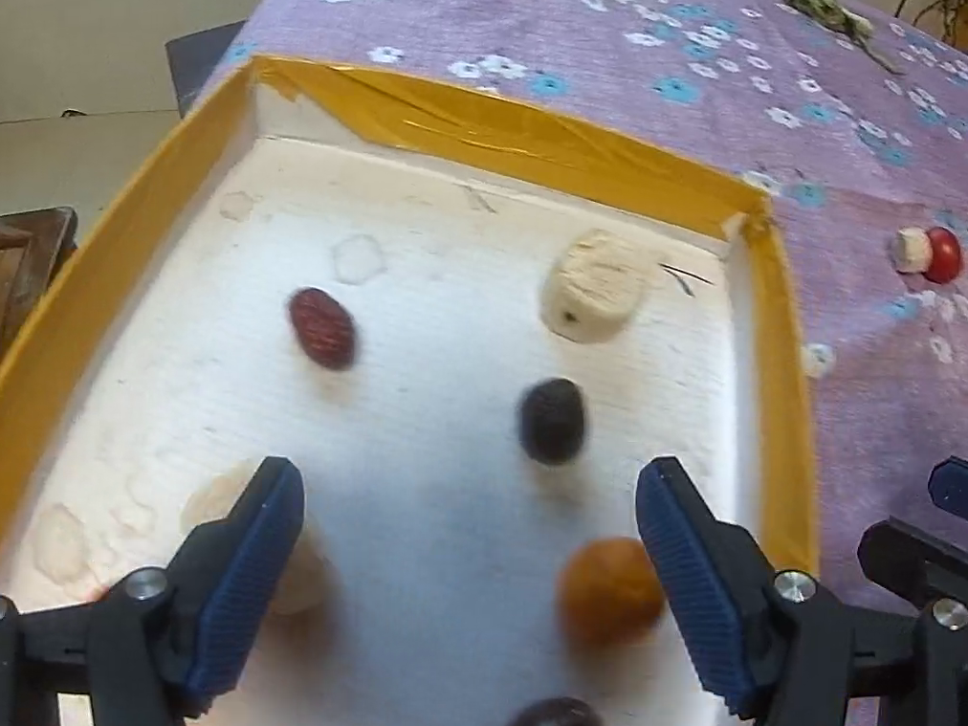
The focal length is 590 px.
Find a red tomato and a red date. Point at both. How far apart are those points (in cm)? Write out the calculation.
Red tomato: at (944, 255), depth ≈ 24.4 cm
Red date: at (322, 327), depth ≈ 18.1 cm
Gap across the image ≈ 31.1 cm
Depth gap = 24.4 - 18.1 = 6.3 cm
Distance = √(gap across the image² + depth gap²) = √(31.1² + 6.3²) = 31.7 cm
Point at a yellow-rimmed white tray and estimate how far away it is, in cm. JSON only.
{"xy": [533, 126], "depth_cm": 22.6}
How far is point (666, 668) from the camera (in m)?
0.14
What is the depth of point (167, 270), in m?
0.20
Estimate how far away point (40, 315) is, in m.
0.14
